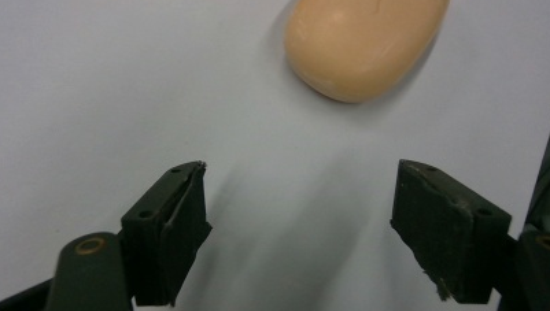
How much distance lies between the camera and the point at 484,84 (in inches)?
5.79

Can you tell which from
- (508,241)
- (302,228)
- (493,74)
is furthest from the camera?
(493,74)

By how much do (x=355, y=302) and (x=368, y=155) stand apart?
0.059 m

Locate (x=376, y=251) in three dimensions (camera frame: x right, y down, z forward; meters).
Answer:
(0.040, 0.038, 0.116)

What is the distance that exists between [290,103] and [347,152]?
0.034 m

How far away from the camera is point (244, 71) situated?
13.7 cm

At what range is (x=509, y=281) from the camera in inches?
2.36

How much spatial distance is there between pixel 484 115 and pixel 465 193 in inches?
3.72

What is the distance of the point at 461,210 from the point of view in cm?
6.4

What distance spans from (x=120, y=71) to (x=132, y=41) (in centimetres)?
1.7

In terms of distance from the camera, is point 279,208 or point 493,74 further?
point 493,74

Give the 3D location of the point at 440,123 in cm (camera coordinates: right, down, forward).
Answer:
(7.7, -1.5, 13.7)

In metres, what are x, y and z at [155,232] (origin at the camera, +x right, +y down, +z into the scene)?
(-0.025, 0.016, 0.063)

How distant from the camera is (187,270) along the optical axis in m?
0.076

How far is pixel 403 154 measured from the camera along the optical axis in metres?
0.130

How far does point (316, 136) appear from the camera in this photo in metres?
0.129

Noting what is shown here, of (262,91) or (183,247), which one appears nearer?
(183,247)

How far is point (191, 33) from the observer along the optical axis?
14.2cm

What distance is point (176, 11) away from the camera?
146 millimetres

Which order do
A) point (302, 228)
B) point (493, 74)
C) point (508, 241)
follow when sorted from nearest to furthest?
point (508, 241)
point (302, 228)
point (493, 74)

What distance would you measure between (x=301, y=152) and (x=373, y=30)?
0.058 m

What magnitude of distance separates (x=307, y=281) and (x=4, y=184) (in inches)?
4.81
